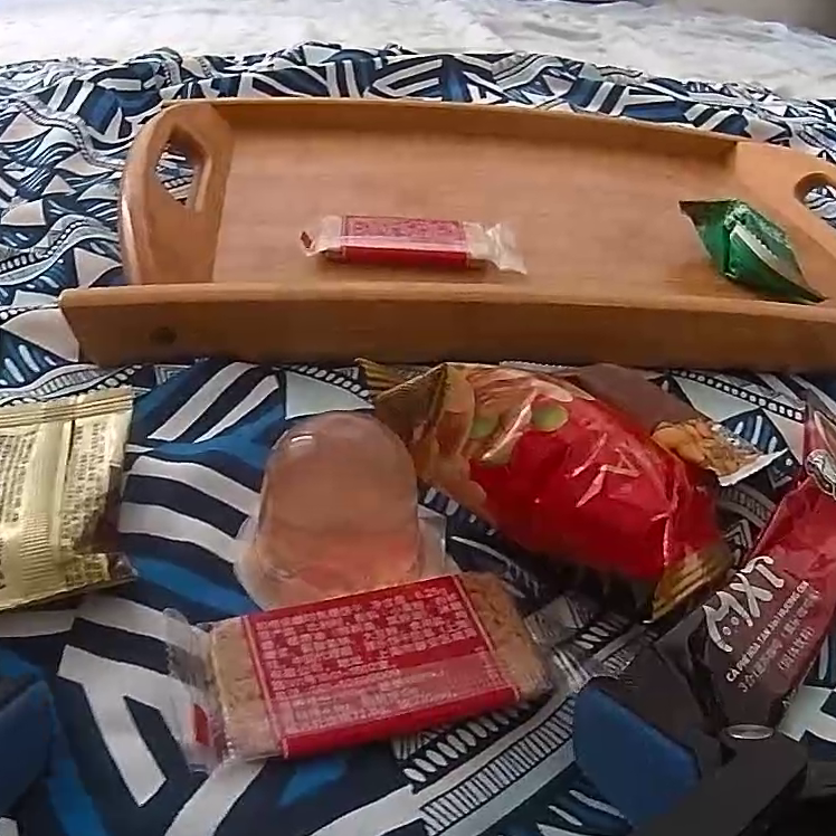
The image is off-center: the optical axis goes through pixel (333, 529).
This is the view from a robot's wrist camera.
Camera-frame coordinates of the small red bar (x right, y down, z forward), in mm?
(34, -91, 308)

In mm, what is the displacement from the camera's optical center to the red-labelled cracker pack? Use the axes x right, y down, z forward.
(10, 37, 163)

Determine the vector, in mm, from the camera's origin to the dark sachet, with components along x right, y down, z forward.
(104, 25, 166)

Camera-frame coordinates of the green packet (x right, y down, z forward), in mm?
(177, -95, 302)

so where's the gold wrapper relative to the camera? x, y, z please, in mm, axes x right, y down, z forward.
(-64, 5, 191)

